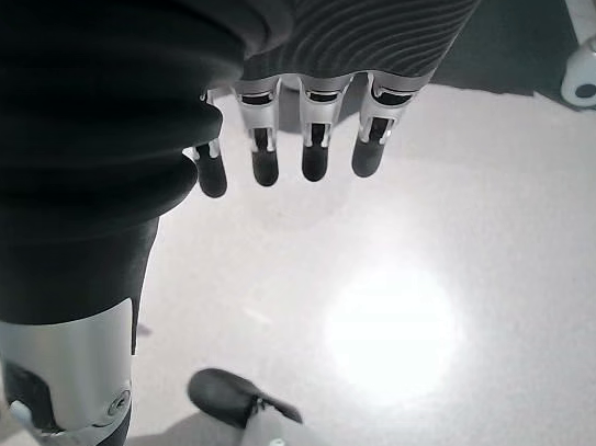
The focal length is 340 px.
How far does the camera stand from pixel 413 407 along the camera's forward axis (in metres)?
0.53

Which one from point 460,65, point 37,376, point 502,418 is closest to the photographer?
point 37,376

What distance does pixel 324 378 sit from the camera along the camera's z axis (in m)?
0.54

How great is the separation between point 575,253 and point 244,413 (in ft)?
2.10

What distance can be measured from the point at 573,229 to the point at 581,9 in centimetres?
58.2

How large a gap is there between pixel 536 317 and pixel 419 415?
0.866 ft

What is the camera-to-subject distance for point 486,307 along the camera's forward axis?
0.58 m

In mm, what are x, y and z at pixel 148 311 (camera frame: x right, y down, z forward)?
(-252, 150, 561)

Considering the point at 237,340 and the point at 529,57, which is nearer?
the point at 237,340

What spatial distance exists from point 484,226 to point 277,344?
43.4 centimetres

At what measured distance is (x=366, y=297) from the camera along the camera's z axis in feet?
1.90

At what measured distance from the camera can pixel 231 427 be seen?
0.51m

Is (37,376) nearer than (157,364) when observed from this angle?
Yes

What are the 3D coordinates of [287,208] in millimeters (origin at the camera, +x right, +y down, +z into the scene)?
(-21, -26, 626)

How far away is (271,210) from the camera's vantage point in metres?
0.62

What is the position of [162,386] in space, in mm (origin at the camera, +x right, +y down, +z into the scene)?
(-214, 260, 526)

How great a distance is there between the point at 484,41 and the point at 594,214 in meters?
0.43

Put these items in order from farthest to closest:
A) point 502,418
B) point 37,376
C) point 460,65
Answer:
point 460,65, point 502,418, point 37,376

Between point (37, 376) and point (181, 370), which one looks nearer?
point (37, 376)

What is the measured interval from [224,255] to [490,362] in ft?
1.57

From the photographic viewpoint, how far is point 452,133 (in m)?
0.69

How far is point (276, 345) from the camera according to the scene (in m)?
0.55

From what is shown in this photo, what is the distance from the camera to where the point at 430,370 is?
1.798 ft
